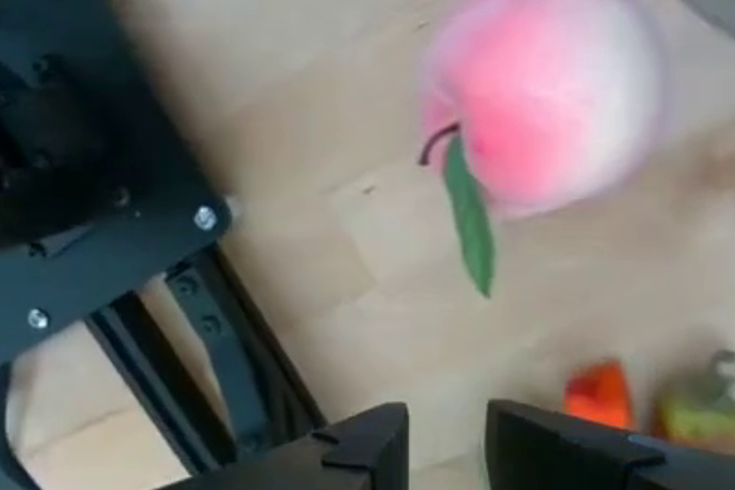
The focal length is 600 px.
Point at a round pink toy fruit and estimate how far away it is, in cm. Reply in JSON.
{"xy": [544, 58], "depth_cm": 21.3}
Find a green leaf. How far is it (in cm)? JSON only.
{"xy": [474, 227], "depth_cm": 25.4}
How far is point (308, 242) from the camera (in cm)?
27.7
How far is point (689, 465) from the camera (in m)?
0.061
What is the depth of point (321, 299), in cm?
28.6
